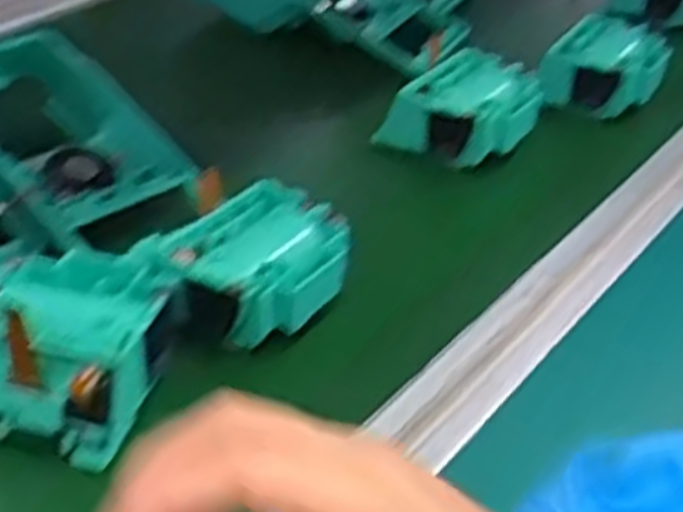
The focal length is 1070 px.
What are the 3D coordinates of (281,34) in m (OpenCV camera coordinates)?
(-0.042, -0.154, 0.744)

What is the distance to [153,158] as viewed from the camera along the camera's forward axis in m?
0.562

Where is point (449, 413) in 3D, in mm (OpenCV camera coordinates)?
(46, 67, 452)

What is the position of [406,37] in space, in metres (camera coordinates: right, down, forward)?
(0.047, -0.158, 0.766)

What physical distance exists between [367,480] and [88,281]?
235mm

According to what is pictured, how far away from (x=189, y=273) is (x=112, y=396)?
2.50 inches

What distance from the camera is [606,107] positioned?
64.8 centimetres

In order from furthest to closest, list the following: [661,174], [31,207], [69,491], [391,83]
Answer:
[391,83] → [661,174] → [31,207] → [69,491]

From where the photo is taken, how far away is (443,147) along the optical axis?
1.981 feet

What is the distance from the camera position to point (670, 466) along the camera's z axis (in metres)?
0.310

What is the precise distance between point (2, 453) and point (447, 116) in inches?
11.60

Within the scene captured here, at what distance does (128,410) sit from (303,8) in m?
0.394

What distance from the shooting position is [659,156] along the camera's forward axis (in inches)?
23.77

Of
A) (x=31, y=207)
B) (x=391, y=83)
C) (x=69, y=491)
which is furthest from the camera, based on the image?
(x=391, y=83)

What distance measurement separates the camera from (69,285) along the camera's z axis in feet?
1.501

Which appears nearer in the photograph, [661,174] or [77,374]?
[77,374]

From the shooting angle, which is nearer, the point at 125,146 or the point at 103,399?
the point at 103,399

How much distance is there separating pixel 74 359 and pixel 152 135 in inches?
7.08

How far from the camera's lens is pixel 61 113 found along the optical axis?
63.0 centimetres

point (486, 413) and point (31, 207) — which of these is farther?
point (31, 207)

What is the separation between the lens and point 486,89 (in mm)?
627

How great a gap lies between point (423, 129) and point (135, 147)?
159mm

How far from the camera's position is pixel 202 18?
0.737 m
